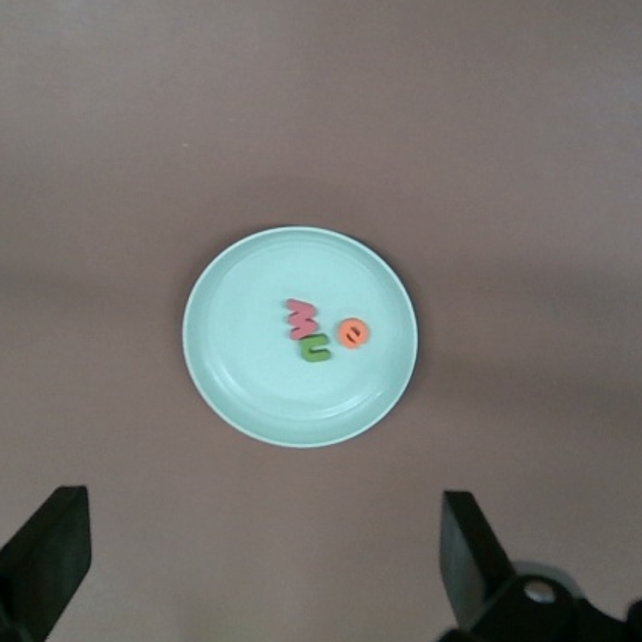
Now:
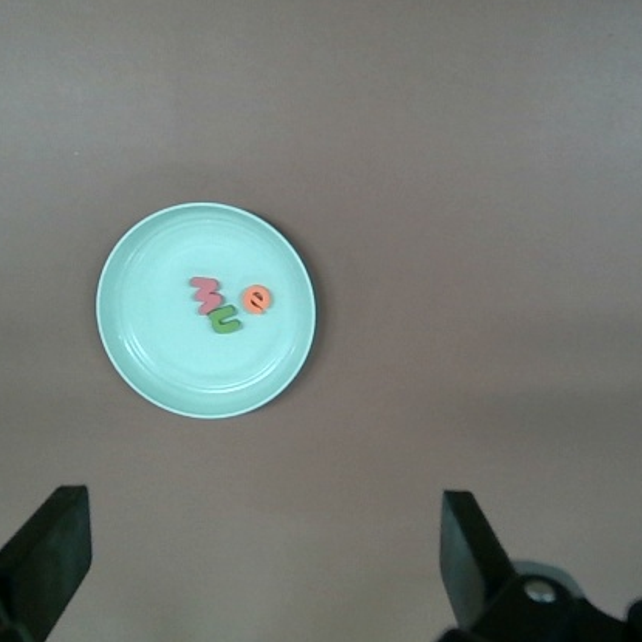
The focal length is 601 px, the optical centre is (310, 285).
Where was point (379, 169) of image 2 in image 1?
[511, 222]
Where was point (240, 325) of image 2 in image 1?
[330, 356]
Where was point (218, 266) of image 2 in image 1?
[318, 293]
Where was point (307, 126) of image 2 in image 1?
[444, 162]
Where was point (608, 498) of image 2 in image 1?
out of view
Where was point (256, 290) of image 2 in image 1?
[353, 323]
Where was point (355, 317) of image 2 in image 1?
[450, 368]
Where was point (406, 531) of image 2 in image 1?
hidden
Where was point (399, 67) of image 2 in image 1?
[559, 117]
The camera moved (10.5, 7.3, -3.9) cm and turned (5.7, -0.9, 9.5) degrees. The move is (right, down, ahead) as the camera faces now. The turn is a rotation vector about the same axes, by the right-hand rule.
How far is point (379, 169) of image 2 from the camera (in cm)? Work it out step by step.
Match in image 1: (511, 222)
Lens distortion: small
Corrected for the turn = (511, 222) rotated by (-5.7, 0.9, -9.5) degrees = (512, 249)
Shift in x = 512 − 379 = 133 px
Pixels from centre = 512 − 310 = 202 px
Depth = (focal length × move right − pixels from centre × move ahead) / shift = (601 × 10.5 − 202 × (-3.9)) / 133 = (6310.5 − (-787.8)) / 133 = 7098.3 / 133 = 53.4 cm
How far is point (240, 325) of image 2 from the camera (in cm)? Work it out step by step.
Match in image 1: (330, 356)
Lens distortion: small
Corrected for the turn = (330, 356) rotated by (-5.7, 0.9, -9.5) degrees = (356, 412)
Shift in x = 356 − 240 = 116 px
Pixels from centre = 356 − 310 = 46 px
Depth = (focal length × move right − pixels from centre × move ahead) / shift = (601 × 10.5 − 46 × (-3.9)) / 116 = (6310.5 − (-179.4)) / 116 = 6489.9 / 116 = 55.9 cm
